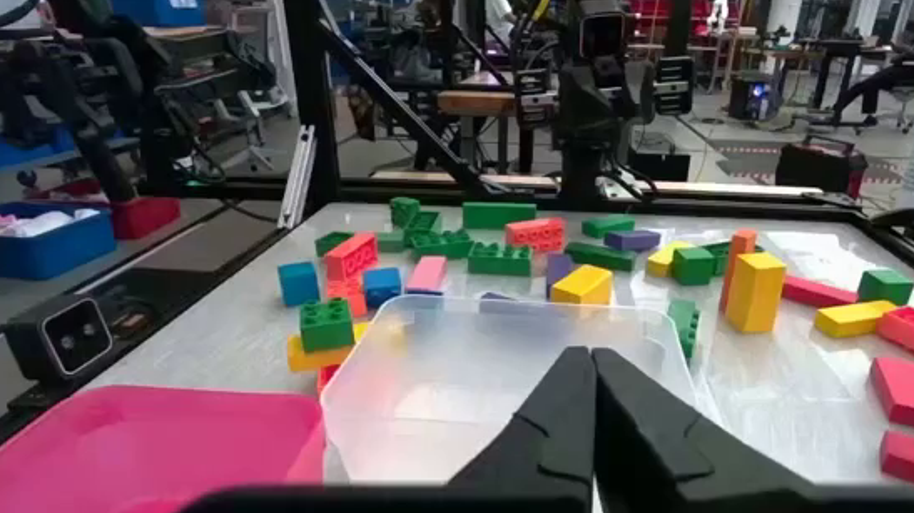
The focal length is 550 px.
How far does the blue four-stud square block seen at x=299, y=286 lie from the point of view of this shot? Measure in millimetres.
485 millimetres.

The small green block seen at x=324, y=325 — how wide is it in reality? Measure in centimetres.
3.0 centimetres.

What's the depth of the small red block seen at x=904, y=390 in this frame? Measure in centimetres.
36.8 centimetres.

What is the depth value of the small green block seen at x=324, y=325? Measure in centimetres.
34.7 centimetres.

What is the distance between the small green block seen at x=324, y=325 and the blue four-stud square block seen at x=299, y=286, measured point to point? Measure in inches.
6.3 inches.

